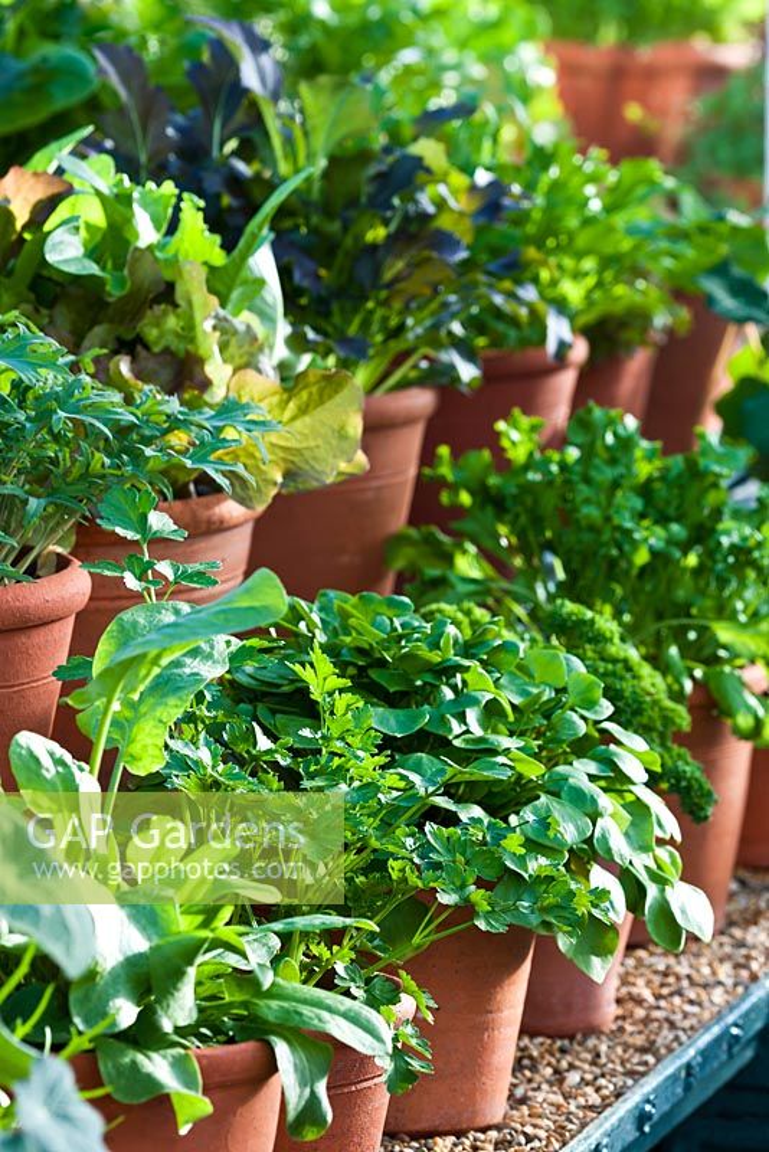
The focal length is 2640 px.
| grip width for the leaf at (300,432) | 11 centimetres |
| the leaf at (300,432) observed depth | 184 centimetres |
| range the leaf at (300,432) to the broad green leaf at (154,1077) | 57 centimetres |
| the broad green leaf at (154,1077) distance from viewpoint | 140 centimetres |
